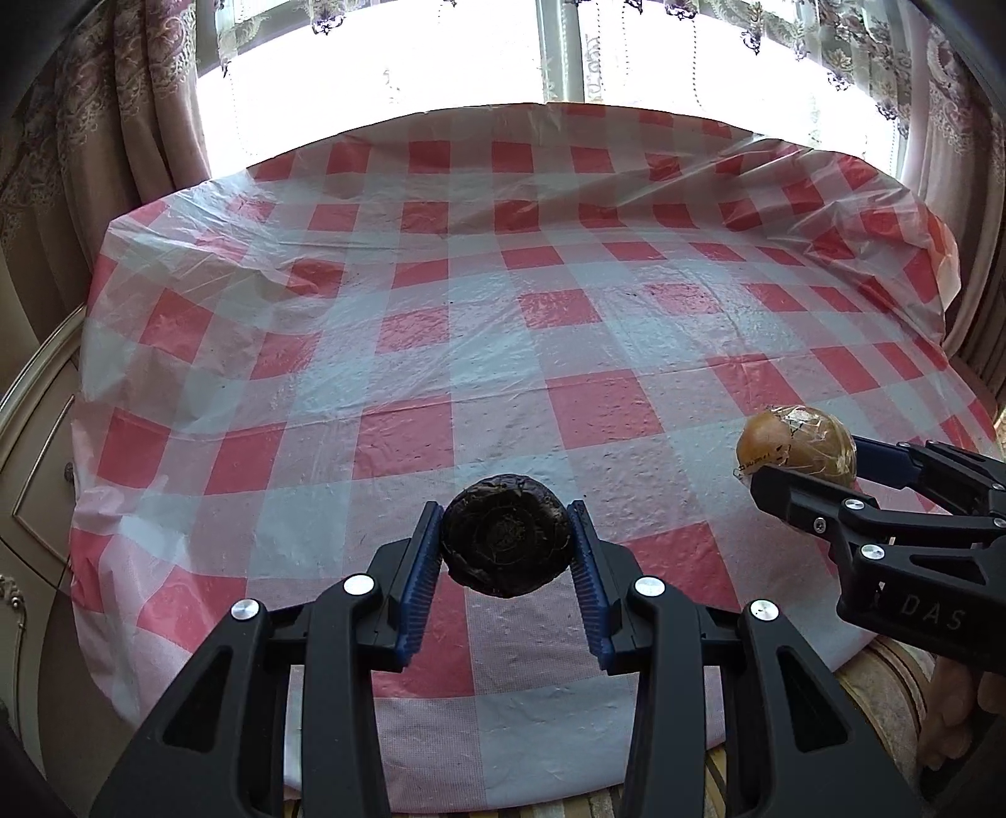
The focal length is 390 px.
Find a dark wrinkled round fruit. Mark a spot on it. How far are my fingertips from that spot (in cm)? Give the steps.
Where the fingertips would meet: at (504, 518), depth ~ 13.1 cm
Dark wrinkled round fruit: at (507, 543), depth ~ 10.8 cm
Forward = object depth - fingertip depth = 10.8 - 13.1 = -2.3 cm
Right of the fingertips ~ 0.1 cm
Down from the fingertips ~ 0.1 cm
Straight-line distance = sqrt(forward**2 + right**2 + down**2) = sqrt((-2.3)**2 + 0.1**2 + 0.1**2) = 2.3 cm
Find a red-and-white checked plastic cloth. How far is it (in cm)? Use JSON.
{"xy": [503, 328], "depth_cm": 28.2}
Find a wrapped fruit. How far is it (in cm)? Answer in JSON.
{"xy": [794, 444], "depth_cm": 11.8}
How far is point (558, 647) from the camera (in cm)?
13.0
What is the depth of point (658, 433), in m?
0.200
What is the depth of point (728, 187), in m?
0.436
